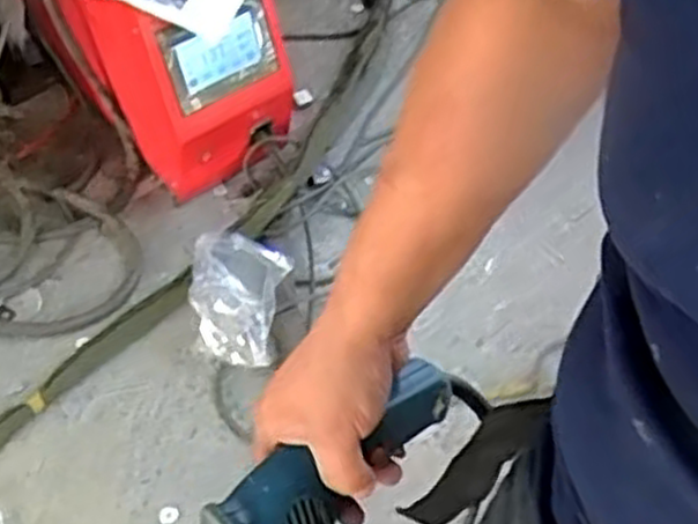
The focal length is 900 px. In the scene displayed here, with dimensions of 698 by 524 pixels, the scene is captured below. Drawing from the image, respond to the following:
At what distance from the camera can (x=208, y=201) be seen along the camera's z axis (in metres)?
1.733

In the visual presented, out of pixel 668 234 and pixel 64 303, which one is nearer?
pixel 668 234

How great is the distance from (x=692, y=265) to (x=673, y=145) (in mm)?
37

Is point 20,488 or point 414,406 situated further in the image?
point 20,488

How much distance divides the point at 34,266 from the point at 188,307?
0.313 m

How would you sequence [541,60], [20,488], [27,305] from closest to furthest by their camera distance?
[541,60] → [20,488] → [27,305]

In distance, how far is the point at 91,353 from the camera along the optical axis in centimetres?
148.3

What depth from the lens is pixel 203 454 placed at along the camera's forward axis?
1403mm

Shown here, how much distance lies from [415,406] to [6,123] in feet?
4.567

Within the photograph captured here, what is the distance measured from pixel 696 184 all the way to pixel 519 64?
19.6cm

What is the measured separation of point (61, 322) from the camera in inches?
59.45

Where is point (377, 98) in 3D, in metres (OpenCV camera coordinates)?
(0.055, -0.342, 1.908)

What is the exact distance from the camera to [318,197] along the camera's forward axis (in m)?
1.722

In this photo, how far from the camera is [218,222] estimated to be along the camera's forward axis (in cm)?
166.1

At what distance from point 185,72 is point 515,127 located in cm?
114.1

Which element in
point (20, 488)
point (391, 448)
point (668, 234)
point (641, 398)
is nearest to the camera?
point (668, 234)

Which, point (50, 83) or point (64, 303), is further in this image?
point (50, 83)

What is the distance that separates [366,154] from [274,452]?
1.361m

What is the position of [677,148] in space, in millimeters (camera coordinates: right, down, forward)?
(98, -34, 283)

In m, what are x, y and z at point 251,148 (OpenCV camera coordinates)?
(-0.192, -0.219, 1.731)

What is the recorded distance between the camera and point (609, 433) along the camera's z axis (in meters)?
0.368

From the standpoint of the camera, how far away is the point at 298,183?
5.636ft

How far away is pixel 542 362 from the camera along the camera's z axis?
1.572 m
